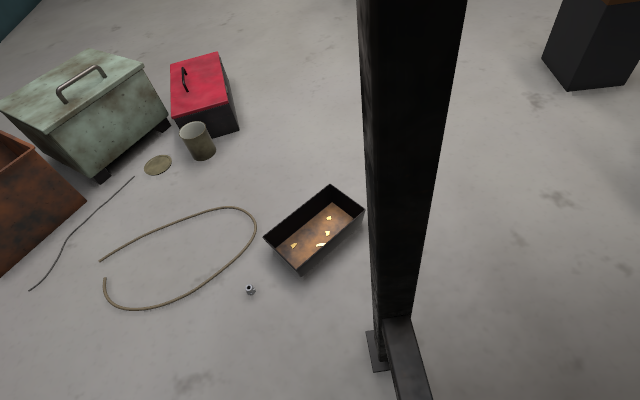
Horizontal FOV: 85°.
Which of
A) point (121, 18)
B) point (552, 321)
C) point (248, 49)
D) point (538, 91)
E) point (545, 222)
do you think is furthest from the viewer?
point (121, 18)

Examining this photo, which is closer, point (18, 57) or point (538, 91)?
point (538, 91)

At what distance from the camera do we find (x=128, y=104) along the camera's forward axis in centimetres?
97.4

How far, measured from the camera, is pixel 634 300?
2.012 feet

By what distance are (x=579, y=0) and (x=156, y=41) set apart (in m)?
1.539

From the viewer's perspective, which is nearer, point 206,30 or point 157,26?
point 206,30

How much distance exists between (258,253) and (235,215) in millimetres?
133

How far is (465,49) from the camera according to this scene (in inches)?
46.15

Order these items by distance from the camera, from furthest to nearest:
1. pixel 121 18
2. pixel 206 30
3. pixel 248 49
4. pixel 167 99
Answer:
pixel 121 18, pixel 206 30, pixel 248 49, pixel 167 99

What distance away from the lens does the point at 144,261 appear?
0.810 metres

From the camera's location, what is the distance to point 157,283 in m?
0.768

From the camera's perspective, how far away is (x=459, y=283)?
2.216ft

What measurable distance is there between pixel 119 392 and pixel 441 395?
566mm

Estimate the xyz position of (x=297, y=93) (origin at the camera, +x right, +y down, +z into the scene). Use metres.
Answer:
(-0.074, -0.349, 1.146)

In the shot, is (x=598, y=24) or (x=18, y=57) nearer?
(x=598, y=24)

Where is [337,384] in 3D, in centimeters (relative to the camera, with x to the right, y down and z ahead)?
(3.0, 31.4, 59.5)

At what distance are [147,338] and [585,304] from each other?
0.820 meters

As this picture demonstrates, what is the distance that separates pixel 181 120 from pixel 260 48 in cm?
55.9

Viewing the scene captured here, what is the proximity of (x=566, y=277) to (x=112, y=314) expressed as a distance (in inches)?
35.70

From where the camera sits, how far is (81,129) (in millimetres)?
892

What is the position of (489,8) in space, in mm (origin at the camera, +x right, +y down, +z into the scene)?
(640, -724, 1321)

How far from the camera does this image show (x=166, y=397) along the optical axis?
61.9cm

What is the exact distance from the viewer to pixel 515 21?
1.239 meters
